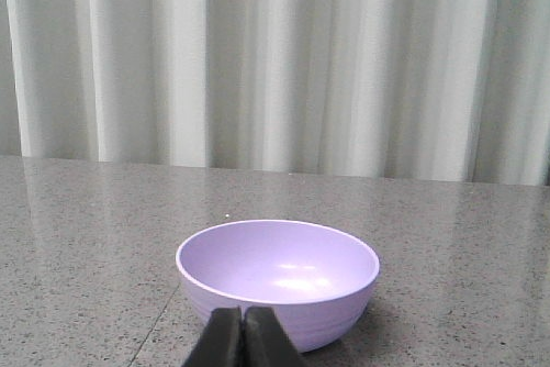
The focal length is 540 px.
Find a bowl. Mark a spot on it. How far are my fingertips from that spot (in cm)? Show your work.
Where the fingertips would meet: pixel (244, 347), depth ≈ 12.0 cm
Bowl: pixel (278, 278), depth ≈ 41.3 cm
Forward = object depth - fingertip depth = 41.3 - 12.0 = 29.3 cm
Right of the fingertips ≈ 2.6 cm
Down from the fingertips ≈ 2.1 cm
Total distance = √(forward² + right² + down²) = √(29.3² + 2.6² + 2.1²) = 29.5 cm
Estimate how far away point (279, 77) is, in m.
0.756
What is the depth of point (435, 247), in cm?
53.1
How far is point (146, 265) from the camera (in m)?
0.479
